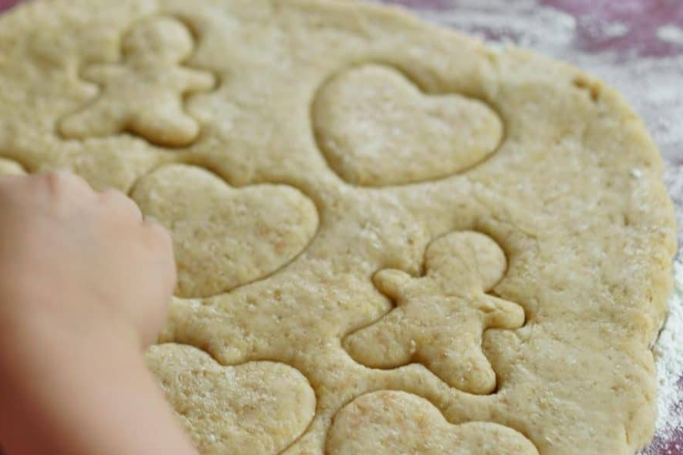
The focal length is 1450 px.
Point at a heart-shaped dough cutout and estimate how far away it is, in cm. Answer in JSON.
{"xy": [399, 128], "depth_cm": 46.1}
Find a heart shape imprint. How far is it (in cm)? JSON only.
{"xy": [226, 227], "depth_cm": 43.5}
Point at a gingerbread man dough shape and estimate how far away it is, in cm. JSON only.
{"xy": [441, 313], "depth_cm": 40.9}
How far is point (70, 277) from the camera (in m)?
0.35
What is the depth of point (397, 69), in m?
0.48
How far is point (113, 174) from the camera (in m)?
0.45
